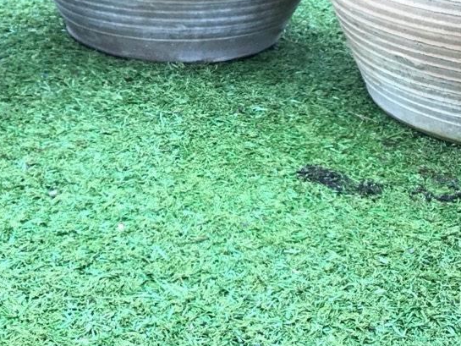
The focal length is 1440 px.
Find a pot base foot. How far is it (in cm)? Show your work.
Position in the image: (176, 46)
Opposite edges: (68, 31), (276, 42)
Size in pixels = √((276 - 68)² + (42 - 31)²) = 208 px
Real size ≈ 27.0 cm
Depth = focal length × real size / size in pixels = 1440 × 27.0 / 208 = 186.9 cm
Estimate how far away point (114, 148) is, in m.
1.659
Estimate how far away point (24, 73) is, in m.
1.821
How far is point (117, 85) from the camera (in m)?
1.805
